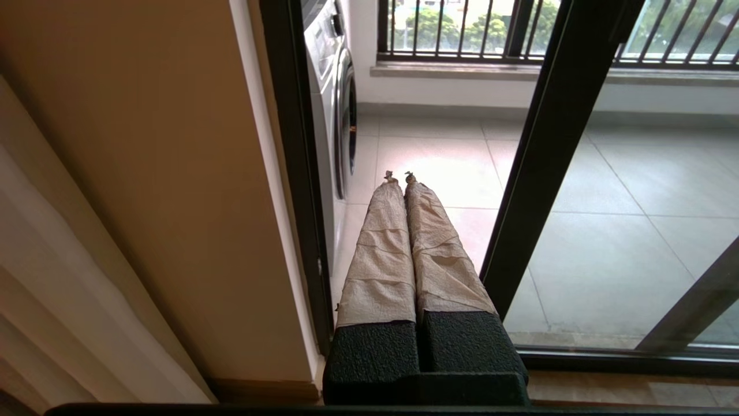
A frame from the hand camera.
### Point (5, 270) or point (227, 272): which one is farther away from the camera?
Point (227, 272).

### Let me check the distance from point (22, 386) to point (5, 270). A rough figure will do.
About 0.23 m.

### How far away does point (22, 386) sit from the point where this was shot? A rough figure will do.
About 0.65 m.

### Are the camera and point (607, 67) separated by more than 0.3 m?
Yes.

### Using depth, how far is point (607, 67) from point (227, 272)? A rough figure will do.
About 0.75 m.

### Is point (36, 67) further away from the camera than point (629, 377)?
No.

